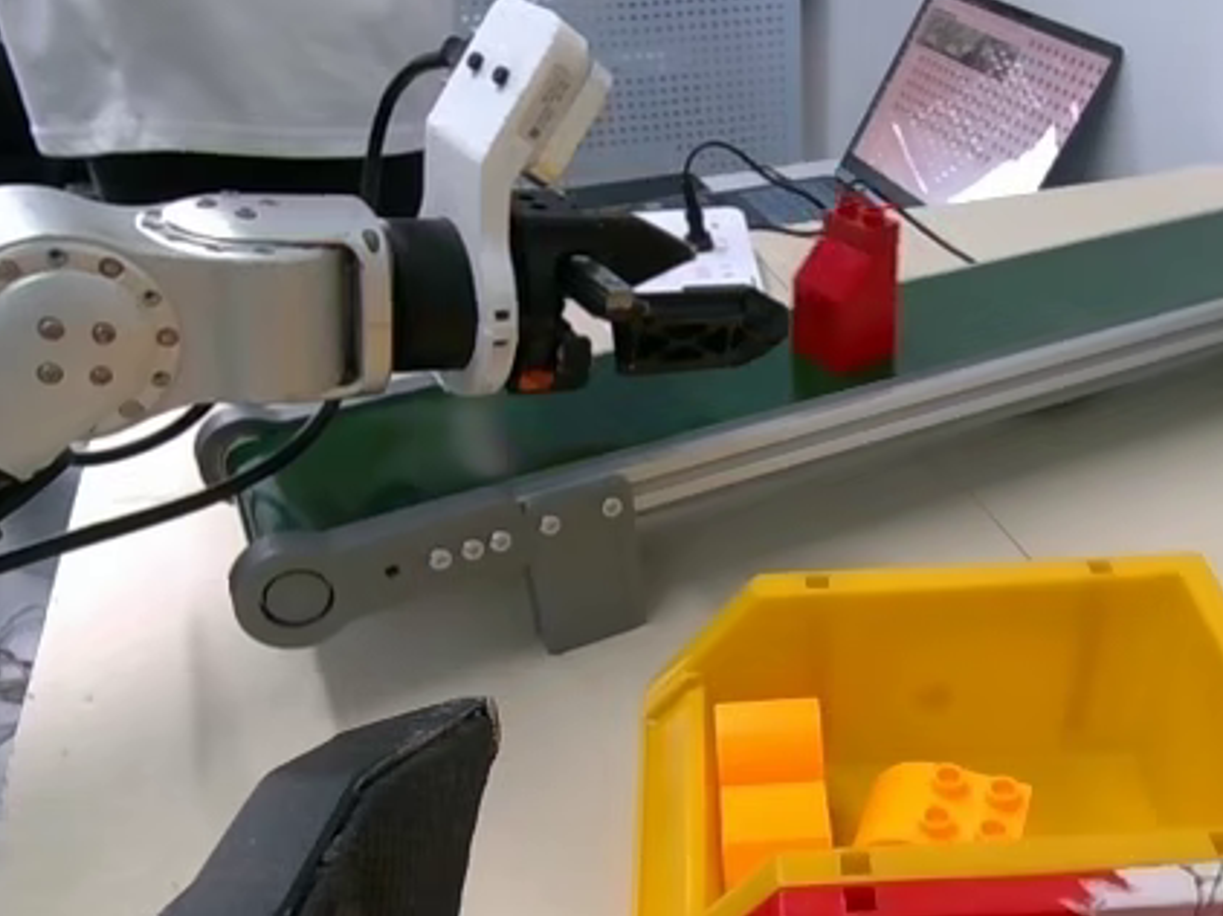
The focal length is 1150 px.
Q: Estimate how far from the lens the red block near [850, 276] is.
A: About 45.3 cm from the camera.
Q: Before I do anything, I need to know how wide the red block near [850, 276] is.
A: Just about 4.1 cm.
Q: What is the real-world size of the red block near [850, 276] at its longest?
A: About 7.0 cm, I think.
